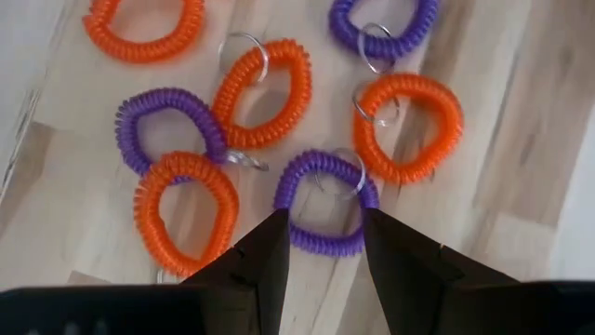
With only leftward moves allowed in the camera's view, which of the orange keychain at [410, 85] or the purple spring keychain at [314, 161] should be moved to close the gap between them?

the orange keychain

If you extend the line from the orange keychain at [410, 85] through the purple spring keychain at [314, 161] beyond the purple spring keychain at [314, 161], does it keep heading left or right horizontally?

left

